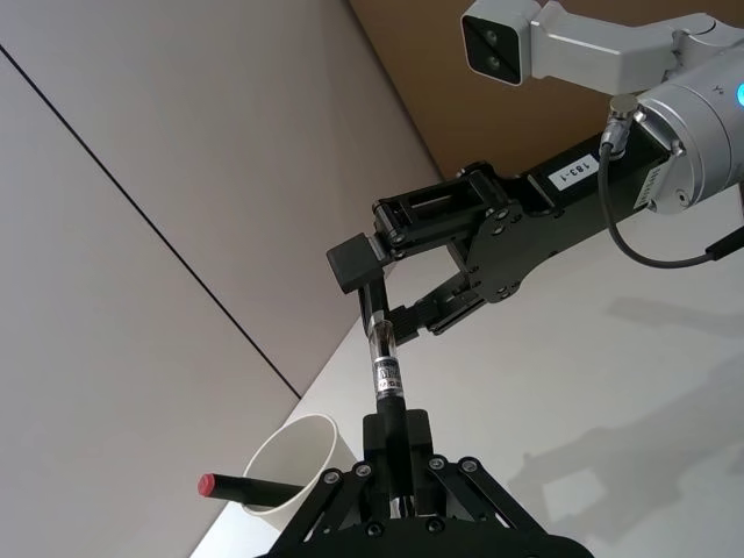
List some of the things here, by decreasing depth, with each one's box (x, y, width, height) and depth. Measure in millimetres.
- white cup: [243, 414, 114, 116]; 376 mm
- black marker with red tip: [198, 473, 104, 34]; 319 mm

